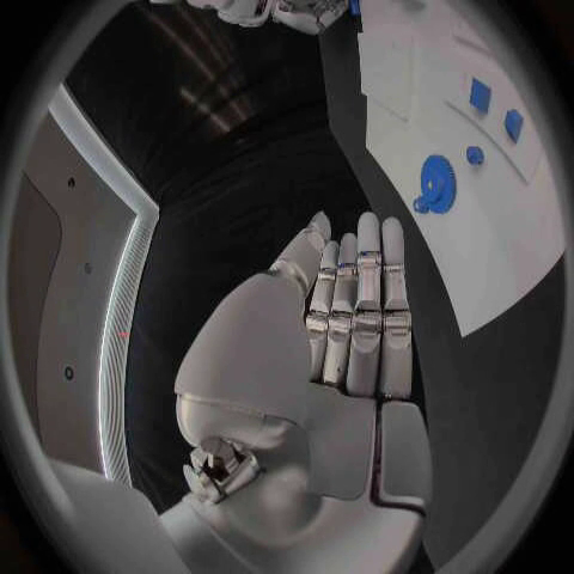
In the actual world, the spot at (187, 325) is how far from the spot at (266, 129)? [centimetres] approx. 135.0 centimeters
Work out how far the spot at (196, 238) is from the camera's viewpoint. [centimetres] approx. 104.4 centimeters
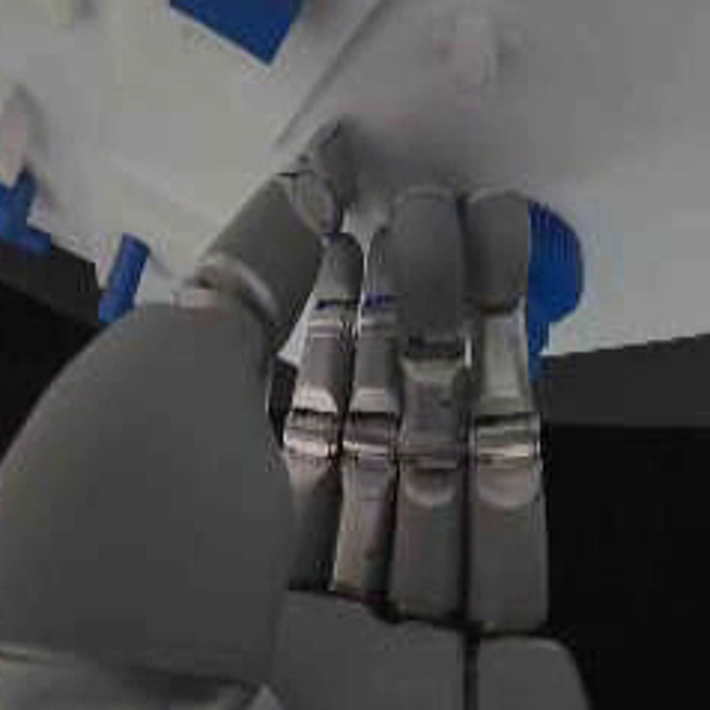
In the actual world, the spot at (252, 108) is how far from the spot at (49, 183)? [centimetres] approx. 14.8 centimeters
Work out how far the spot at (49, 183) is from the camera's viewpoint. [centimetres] approx. 16.6 centimeters
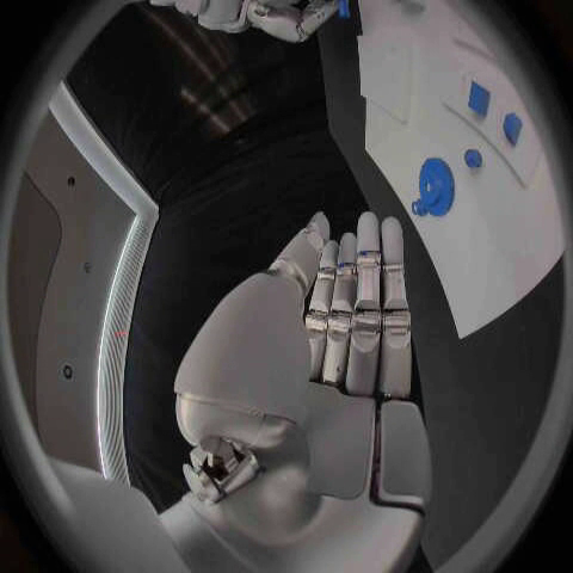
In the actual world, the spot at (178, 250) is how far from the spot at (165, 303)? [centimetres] approx. 34.2 centimeters
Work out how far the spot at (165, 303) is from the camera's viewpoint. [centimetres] approx. 93.6 centimeters
